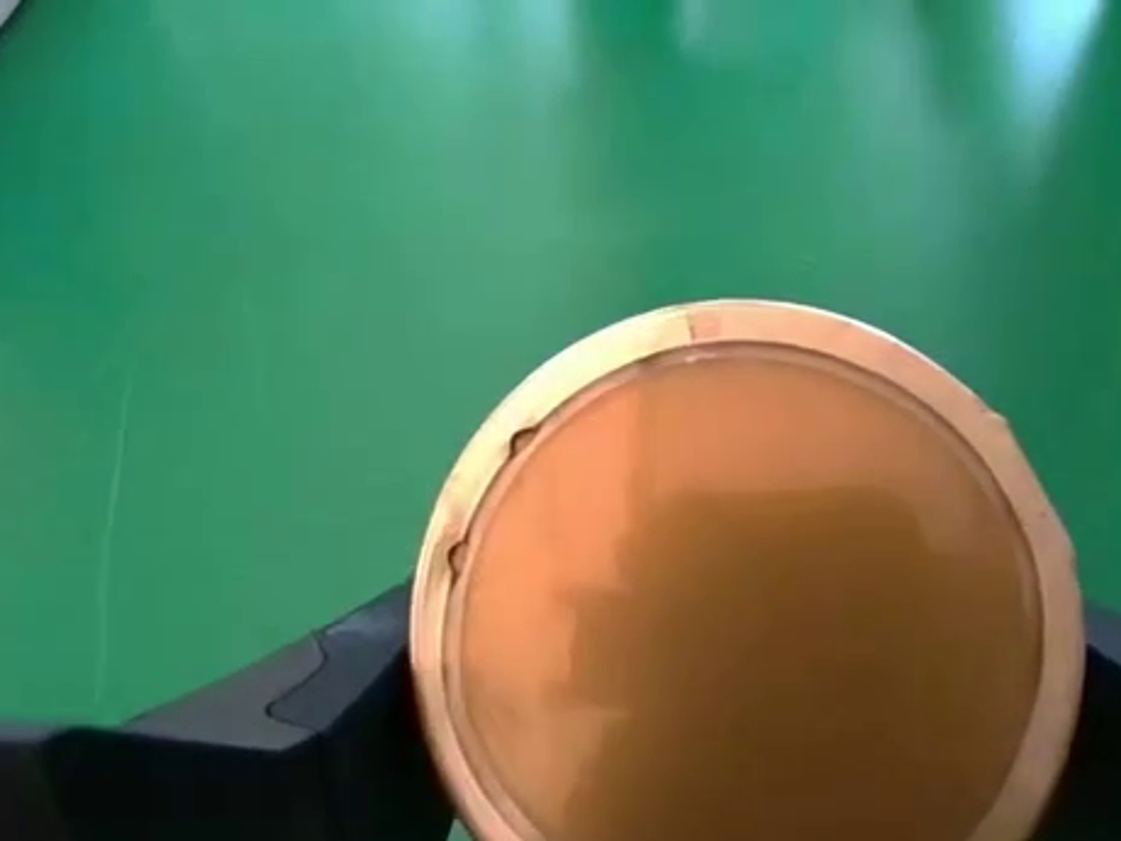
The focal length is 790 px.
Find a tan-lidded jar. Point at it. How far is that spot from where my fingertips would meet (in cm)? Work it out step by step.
Where the fingertips would meet: pixel (721, 585), depth ~ 11.0 cm
Tan-lidded jar: pixel (751, 637), depth ~ 7.9 cm
Forward = object depth - fingertip depth = 7.9 - 11.0 = -3.1 cm
Right of the fingertips ~ 0.0 cm
Down from the fingertips ~ 0.0 cm
Total distance = sqrt(forward**2 + right**2 + down**2) = sqrt((-3.1)**2 + 0.0**2 + 0.0**2) = 3.1 cm
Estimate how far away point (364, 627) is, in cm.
7.7
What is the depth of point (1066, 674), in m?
0.074
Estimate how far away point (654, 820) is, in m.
0.077
